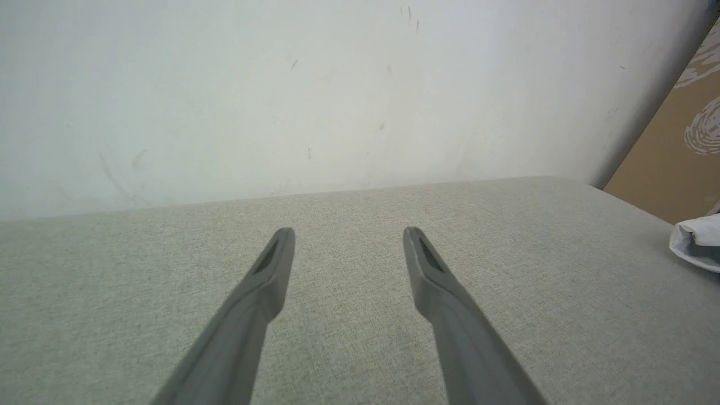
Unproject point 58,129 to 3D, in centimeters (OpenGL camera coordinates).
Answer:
(-35.4, 7.7, -30.9)

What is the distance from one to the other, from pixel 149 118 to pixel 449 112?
1.525 ft

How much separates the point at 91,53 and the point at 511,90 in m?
0.644

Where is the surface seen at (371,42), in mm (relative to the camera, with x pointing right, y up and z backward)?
(19, 218, -393)

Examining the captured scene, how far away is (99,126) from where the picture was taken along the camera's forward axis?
324 mm

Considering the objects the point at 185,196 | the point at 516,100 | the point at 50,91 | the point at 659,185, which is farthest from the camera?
the point at 659,185

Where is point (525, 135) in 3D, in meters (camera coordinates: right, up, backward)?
(0.379, 0.135, -0.621)

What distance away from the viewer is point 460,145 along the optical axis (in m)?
0.562

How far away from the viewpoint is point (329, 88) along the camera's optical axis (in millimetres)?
404

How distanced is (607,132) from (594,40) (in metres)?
0.317

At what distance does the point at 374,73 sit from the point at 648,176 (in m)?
0.984

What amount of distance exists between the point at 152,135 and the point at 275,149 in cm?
15.7

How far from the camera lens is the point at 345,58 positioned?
39.1 centimetres

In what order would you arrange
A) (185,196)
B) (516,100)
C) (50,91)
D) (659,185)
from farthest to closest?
1. (659,185)
2. (516,100)
3. (185,196)
4. (50,91)

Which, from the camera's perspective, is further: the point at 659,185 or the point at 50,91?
the point at 659,185

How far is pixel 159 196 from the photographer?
1.293 feet

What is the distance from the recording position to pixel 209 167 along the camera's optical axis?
0.399m

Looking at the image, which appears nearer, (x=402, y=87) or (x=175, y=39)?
(x=175, y=39)

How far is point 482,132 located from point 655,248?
342mm

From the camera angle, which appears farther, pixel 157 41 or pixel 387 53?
pixel 387 53

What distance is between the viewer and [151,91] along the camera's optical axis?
0.326 meters

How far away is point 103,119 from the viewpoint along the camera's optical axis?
32.2cm

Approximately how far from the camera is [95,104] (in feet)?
1.023
